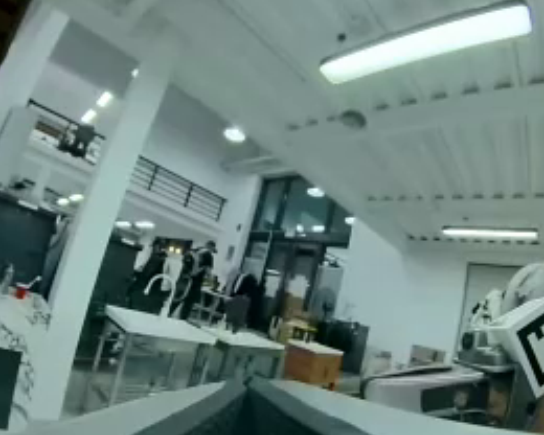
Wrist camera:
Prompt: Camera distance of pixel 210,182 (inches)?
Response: Approx. 205.7 inches

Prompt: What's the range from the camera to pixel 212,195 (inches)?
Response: Approx. 205.4 inches

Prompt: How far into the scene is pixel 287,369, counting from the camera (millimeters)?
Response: Approx. 3348 millimeters

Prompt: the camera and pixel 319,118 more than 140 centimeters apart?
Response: Yes

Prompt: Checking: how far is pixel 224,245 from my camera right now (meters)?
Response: Approx. 5.360 meters

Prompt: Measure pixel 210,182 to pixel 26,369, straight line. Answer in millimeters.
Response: Approx. 4310 millimeters

